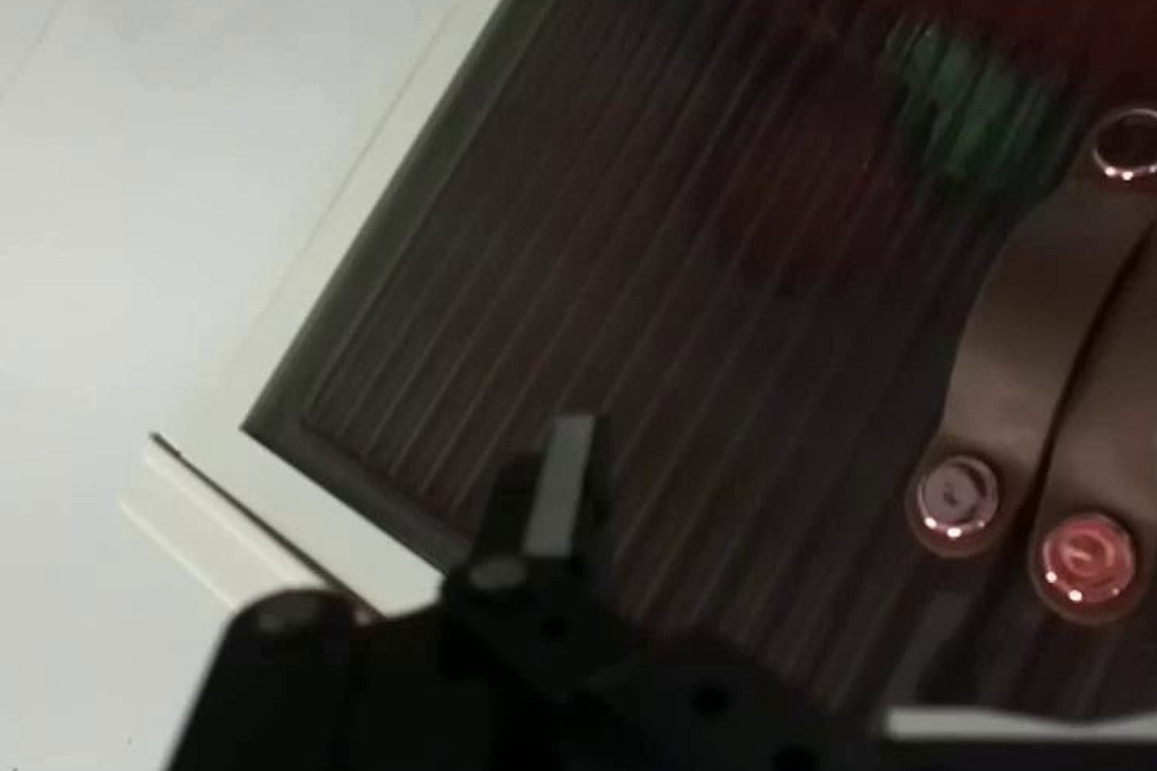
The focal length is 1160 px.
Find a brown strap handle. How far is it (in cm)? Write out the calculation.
Position in the image: (1072, 247)
Edges: (926, 547), (1146, 106)
Span in pixels = √((1146 − 926)² + (547 − 106)²) = 493 px
Actual span ≈ 9.5 cm
Depth = focal length × actual span ÷ span in pixels = 1160 × 9.5 ÷ 493 = 22.4 cm
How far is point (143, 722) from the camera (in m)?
0.681
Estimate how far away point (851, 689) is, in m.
0.216
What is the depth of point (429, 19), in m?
0.342
